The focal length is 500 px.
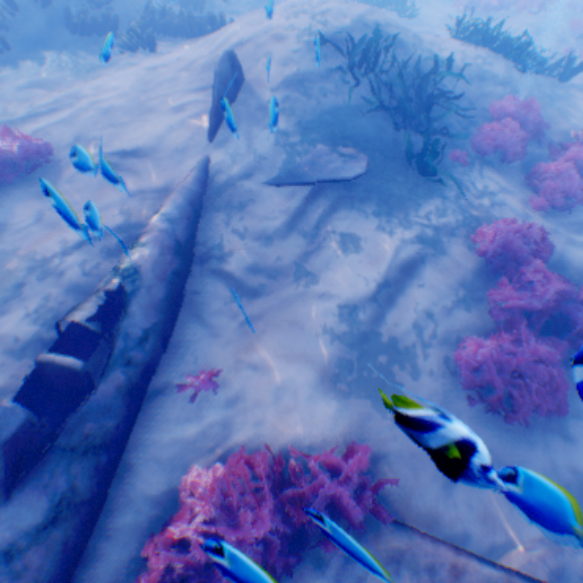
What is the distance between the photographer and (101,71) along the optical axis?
36.5ft

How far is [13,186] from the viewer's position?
8255 millimetres

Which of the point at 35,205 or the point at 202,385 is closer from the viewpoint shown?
the point at 202,385

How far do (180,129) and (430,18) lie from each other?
17.3 m

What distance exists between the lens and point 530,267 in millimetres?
7383

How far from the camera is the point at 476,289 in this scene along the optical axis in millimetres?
7621

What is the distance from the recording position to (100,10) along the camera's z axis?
13.1 m

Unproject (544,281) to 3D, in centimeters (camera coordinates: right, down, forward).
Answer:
(383, -19, 748)

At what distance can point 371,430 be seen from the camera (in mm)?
6442

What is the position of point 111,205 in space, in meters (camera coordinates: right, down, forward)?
(-2.79, -1.38, 7.89)

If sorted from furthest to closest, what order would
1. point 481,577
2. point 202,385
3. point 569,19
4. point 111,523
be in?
point 569,19 > point 202,385 > point 111,523 > point 481,577

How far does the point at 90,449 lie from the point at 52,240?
3.51 meters

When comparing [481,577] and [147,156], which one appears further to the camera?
[147,156]

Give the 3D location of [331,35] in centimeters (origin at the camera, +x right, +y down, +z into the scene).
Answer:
(86, -544, 997)

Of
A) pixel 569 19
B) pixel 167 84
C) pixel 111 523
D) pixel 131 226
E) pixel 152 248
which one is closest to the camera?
pixel 111 523

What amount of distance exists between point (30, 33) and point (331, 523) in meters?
13.7

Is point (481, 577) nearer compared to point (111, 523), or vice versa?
point (481, 577)

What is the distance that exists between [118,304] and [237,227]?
202 centimetres

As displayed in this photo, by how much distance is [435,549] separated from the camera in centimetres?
535

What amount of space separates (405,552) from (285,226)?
443 cm

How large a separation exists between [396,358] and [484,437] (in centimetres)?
148

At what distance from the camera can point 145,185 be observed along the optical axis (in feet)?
26.3

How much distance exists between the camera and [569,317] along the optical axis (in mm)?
7503
